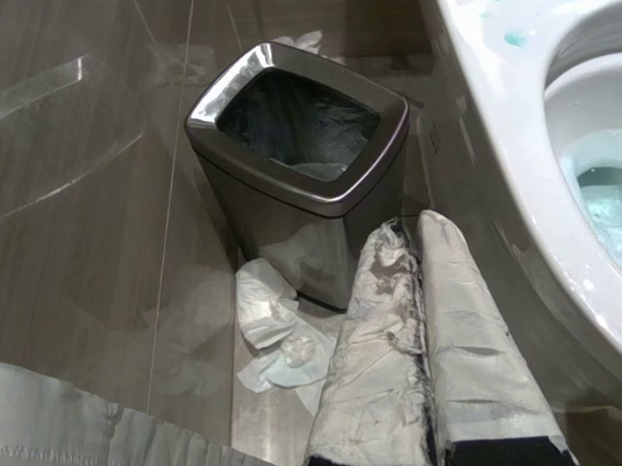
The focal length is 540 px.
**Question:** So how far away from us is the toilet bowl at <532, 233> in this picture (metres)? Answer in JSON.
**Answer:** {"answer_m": 0.384}

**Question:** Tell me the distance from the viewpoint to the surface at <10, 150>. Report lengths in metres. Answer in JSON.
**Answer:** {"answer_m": 0.363}

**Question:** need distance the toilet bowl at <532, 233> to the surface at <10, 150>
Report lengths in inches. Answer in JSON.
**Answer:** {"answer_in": 14.0}

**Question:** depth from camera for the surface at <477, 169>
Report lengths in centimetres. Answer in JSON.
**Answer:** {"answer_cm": 45.6}

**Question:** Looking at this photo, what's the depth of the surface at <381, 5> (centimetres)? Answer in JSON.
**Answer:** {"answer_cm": 104.2}

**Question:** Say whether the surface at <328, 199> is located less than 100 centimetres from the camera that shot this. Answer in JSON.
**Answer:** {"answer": true}

